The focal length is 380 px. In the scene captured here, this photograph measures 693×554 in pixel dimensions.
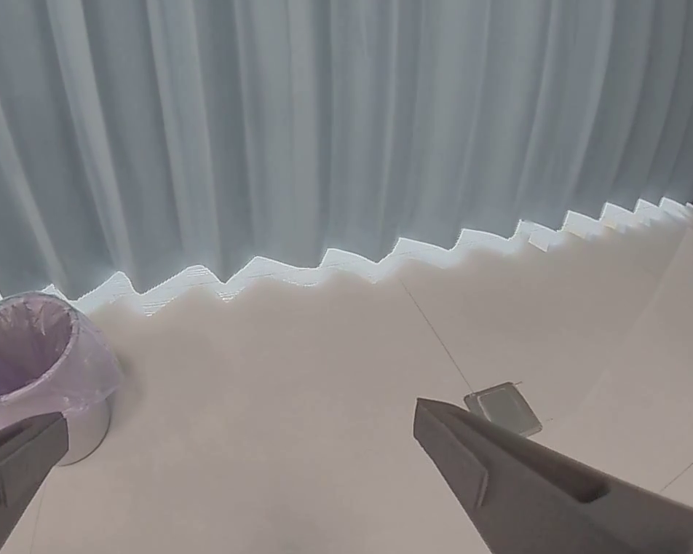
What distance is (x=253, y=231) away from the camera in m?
0.96

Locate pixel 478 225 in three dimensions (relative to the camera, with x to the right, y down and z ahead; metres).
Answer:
(0.397, -0.146, 1.130)

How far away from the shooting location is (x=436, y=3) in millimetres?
696

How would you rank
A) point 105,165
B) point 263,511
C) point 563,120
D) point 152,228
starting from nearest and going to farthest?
point 263,511
point 105,165
point 152,228
point 563,120

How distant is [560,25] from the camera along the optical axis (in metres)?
0.81

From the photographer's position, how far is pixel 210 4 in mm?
560

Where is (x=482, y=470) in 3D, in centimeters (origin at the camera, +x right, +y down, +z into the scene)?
(3.1, 4.1, 7.8)

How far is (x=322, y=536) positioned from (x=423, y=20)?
96.3 cm

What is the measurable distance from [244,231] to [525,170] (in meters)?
0.81

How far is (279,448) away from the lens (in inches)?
24.57

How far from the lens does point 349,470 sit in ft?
1.98

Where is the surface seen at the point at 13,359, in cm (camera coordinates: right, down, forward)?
(-56.0, 16.5, 48.5)

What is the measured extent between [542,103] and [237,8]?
0.81 m

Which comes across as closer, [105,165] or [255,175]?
[105,165]

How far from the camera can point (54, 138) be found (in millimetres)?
615

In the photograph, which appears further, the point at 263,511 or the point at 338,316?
the point at 338,316

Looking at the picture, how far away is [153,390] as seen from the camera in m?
0.68

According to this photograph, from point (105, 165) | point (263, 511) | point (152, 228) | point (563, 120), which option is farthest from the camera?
point (563, 120)

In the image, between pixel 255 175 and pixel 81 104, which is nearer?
pixel 81 104

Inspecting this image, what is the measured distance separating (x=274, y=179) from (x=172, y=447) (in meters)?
0.60

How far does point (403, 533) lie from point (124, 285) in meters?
0.88

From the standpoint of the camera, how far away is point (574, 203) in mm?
1261

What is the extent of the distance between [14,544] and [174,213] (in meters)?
0.77
